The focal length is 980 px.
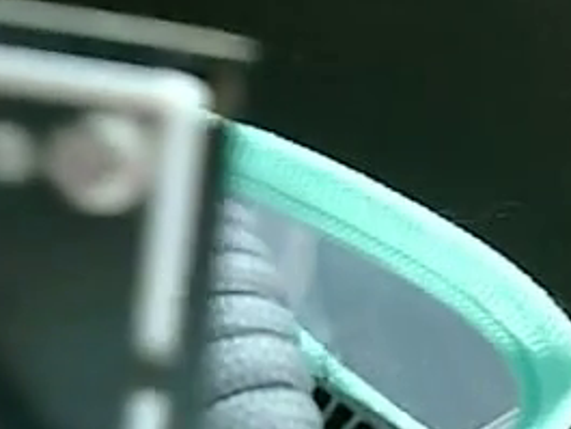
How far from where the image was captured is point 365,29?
44.0 centimetres

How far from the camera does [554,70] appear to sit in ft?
1.424

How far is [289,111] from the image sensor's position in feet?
1.390

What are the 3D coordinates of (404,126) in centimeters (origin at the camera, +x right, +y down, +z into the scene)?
(5.1, -3.8, 42.2)

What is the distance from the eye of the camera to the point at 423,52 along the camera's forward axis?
436mm

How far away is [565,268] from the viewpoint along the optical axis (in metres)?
0.398

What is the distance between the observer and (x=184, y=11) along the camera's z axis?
441mm

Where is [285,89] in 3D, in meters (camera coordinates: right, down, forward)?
(0.000, -0.055, 0.428)

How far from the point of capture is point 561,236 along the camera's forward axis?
1.324 feet

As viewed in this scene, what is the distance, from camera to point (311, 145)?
0.417m

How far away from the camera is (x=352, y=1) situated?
44.6cm
